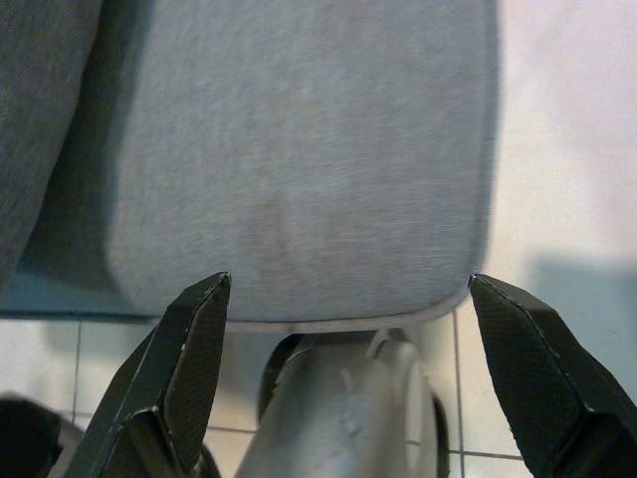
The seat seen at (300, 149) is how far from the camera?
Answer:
The seat seen at (300, 149) appears at a camera distance of 200 mm.
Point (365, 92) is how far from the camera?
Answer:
Point (365, 92) appears at a camera distance of 200 mm.
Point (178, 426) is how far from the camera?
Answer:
Point (178, 426) appears at a camera distance of 72 mm.
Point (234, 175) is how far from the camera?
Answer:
Point (234, 175) appears at a camera distance of 206 mm.
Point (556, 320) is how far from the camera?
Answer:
Point (556, 320) appears at a camera distance of 83 mm.
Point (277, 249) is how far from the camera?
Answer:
Point (277, 249) appears at a camera distance of 199 mm.
